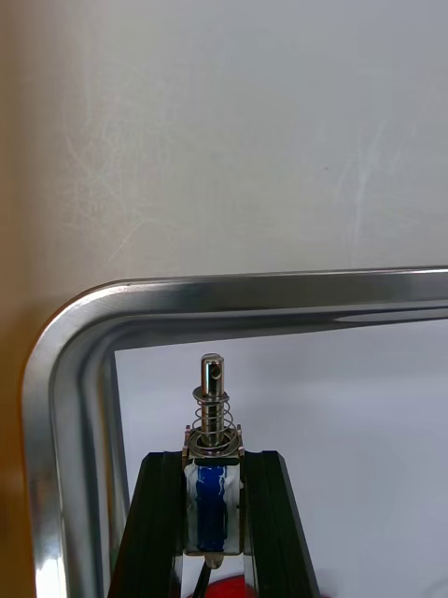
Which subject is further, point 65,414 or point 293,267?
point 293,267

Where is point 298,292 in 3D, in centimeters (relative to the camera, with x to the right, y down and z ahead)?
(2.9, 0.1, 12.6)

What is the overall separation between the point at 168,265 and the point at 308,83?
0.097 m

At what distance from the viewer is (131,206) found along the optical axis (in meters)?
0.149

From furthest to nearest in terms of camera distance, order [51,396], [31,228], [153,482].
[31,228], [51,396], [153,482]

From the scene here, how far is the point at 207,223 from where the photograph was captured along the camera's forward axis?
0.500ft

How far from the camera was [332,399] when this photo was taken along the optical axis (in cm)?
16.1

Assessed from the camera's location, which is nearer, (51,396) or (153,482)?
(153,482)

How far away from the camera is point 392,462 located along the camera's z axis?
167mm

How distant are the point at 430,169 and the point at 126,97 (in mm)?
135

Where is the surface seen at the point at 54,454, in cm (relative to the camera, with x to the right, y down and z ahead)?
(-5.4, 5.6, 12.3)

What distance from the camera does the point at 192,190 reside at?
151mm

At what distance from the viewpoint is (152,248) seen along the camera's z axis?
0.151 meters

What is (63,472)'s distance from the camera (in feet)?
0.413

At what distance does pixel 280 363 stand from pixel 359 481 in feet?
0.222

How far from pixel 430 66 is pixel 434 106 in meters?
0.017

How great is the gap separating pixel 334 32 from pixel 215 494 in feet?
0.588

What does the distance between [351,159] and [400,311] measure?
0.070 m

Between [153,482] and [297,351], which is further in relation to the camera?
[297,351]

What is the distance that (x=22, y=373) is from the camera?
0.394 feet

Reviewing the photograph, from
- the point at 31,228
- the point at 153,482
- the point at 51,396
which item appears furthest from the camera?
the point at 31,228

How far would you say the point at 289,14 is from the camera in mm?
151

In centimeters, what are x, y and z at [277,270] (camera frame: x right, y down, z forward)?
(2.7, -0.8, 15.7)
